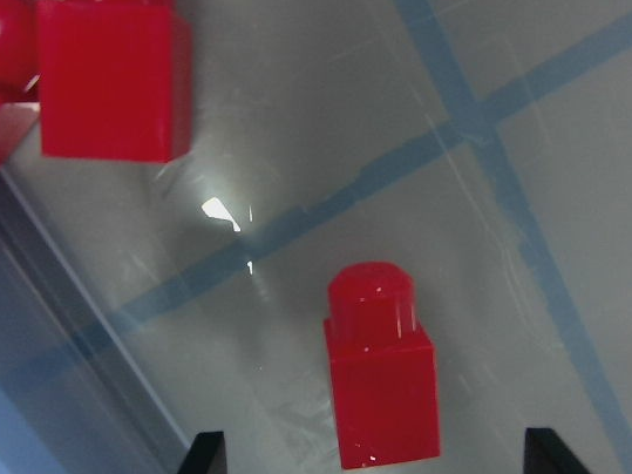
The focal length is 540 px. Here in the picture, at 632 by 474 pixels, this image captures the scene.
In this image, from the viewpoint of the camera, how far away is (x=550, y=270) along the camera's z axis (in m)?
0.191

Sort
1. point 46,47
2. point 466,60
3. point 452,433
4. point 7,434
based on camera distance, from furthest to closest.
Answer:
point 452,433 → point 466,60 → point 7,434 → point 46,47

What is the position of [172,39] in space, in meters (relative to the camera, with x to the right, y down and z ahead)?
(-0.035, -0.048, 0.135)

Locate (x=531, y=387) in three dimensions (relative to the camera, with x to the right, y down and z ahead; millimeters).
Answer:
(81, 57, 201)

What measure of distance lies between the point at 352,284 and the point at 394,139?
5.1 centimetres

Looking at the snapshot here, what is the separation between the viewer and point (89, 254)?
17.9cm

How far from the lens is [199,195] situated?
6.97 inches

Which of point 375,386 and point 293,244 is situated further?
point 293,244

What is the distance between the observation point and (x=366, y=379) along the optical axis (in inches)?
6.18

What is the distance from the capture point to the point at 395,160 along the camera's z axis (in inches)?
7.04

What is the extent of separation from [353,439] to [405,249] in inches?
2.54

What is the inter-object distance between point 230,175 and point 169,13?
0.056 metres

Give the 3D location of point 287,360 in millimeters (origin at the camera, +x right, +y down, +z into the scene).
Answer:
(-10, 44, 192)

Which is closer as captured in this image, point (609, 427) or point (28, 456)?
point (28, 456)

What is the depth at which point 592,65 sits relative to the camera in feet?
0.577

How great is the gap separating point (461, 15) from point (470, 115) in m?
0.031

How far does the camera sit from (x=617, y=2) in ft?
0.564

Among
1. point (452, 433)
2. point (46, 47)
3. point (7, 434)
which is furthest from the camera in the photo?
point (452, 433)

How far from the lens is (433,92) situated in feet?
0.573

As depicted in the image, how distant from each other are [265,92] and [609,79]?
4.42 inches

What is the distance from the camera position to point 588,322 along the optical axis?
19.6 cm

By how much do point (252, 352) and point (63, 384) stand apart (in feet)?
0.203

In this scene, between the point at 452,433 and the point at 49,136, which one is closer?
the point at 49,136
